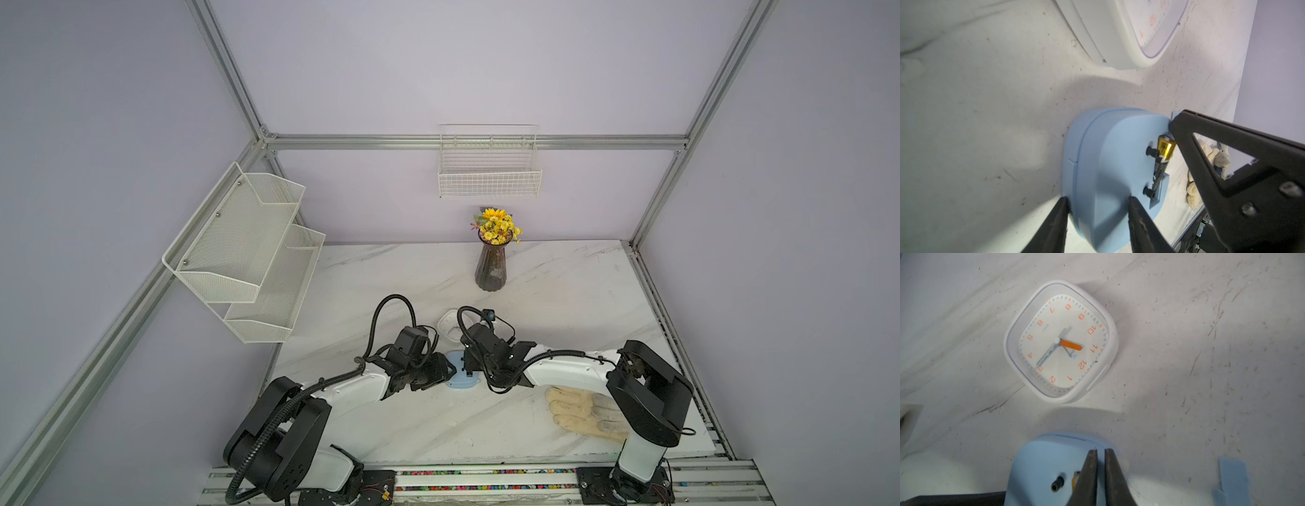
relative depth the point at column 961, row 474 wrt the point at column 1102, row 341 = 0.055m.
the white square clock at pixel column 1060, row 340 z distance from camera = 0.127m.
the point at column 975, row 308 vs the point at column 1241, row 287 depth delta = 0.099m.
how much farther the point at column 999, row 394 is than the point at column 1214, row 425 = 0.067m.
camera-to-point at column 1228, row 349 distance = 0.123m.
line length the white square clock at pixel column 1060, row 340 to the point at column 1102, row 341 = 0.038m.
